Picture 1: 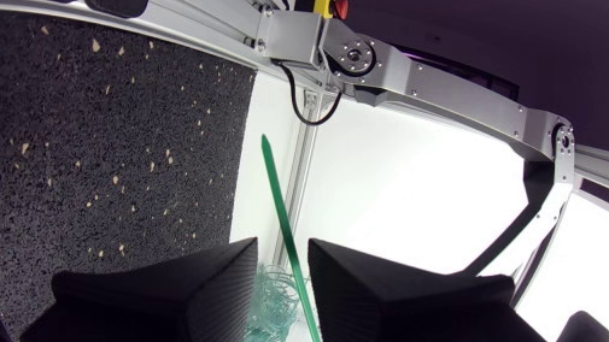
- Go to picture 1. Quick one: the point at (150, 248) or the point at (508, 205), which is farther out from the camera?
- The point at (508, 205).
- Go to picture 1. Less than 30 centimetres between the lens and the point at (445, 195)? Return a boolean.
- False
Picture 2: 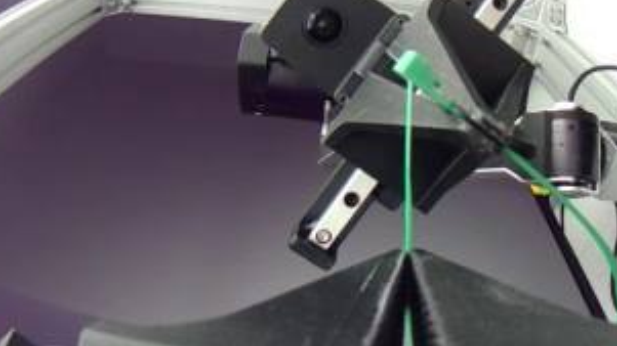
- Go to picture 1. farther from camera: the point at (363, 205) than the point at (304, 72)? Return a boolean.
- True
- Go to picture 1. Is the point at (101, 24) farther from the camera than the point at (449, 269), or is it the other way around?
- The point at (449, 269).
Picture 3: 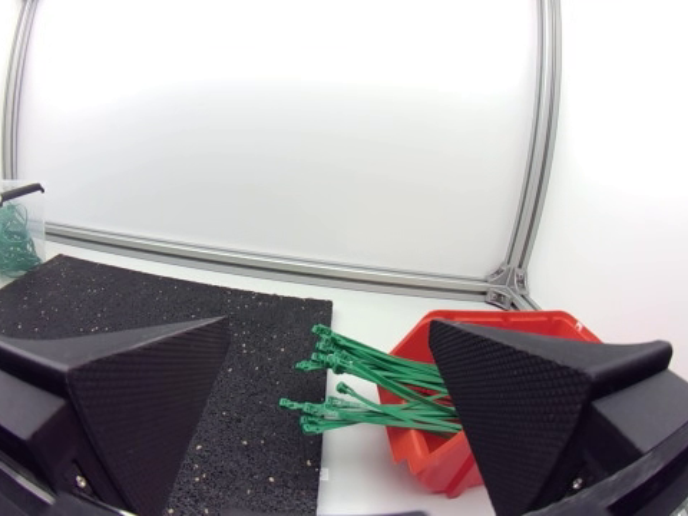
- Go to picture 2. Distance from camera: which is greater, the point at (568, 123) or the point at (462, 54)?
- The point at (568, 123).
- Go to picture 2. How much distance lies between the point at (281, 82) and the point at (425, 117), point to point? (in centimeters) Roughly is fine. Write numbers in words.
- Seventeen centimetres.
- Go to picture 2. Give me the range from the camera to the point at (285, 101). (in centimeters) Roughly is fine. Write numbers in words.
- Twenty-eight centimetres.
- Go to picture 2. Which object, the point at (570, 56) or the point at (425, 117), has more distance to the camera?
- The point at (570, 56).
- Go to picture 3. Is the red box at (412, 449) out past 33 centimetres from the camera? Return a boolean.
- False
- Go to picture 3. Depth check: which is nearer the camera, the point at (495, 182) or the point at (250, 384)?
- The point at (250, 384).
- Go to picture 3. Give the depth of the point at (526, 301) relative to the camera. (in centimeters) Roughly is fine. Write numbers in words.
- Fifty-six centimetres.
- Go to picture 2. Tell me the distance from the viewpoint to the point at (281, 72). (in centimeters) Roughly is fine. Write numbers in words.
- Twenty-seven centimetres.
